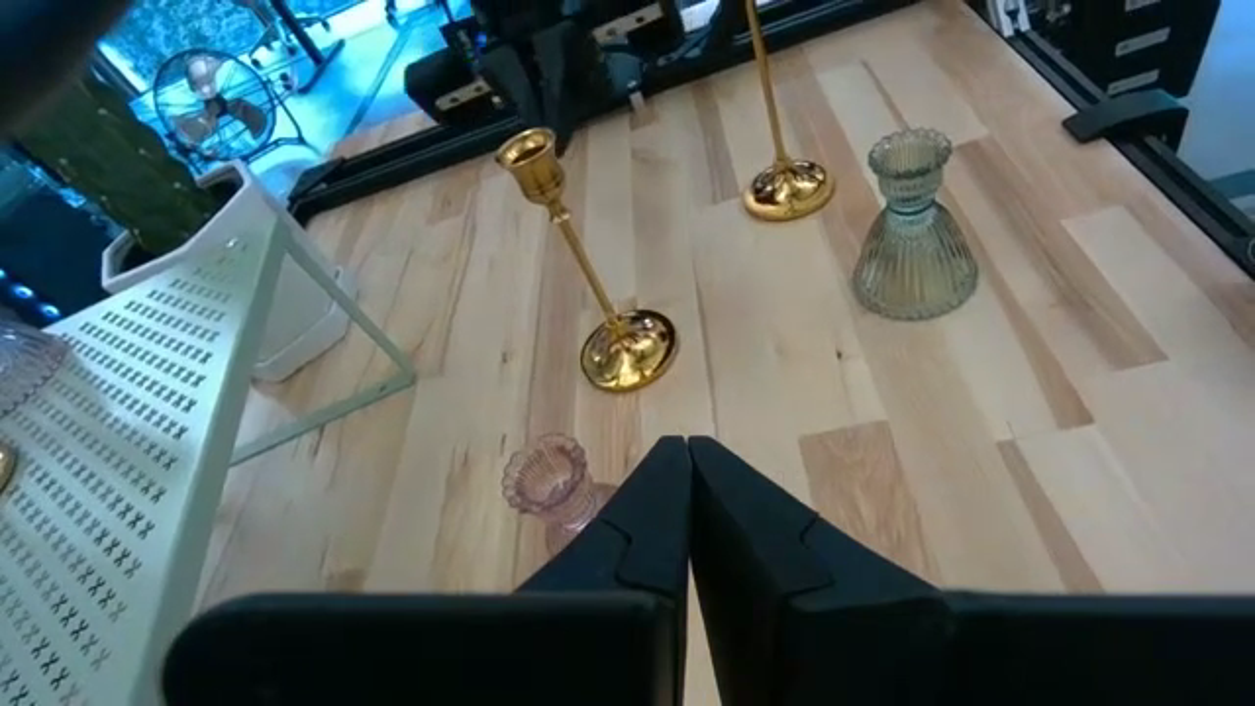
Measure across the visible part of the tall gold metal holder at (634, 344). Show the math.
Physical size ~ 17.2 cm
Edge pixels: (521, 134), (646, 383)
Size in pixels = sqrt((646 - 521)**2 + (383 - 134)**2) = 279 px
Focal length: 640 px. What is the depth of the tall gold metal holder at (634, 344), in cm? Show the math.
Distance from the camera = focal length * physical size / size in pixels = 640 * 17.2 / 279 = 39.5 cm
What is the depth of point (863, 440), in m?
0.342
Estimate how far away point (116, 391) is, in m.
0.325
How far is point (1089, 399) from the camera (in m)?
0.314
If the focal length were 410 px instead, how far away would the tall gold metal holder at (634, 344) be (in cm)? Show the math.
Distance from the camera = focal length * physical size / size in pixels = 410 * 17.2 / 279 = 25.3 cm
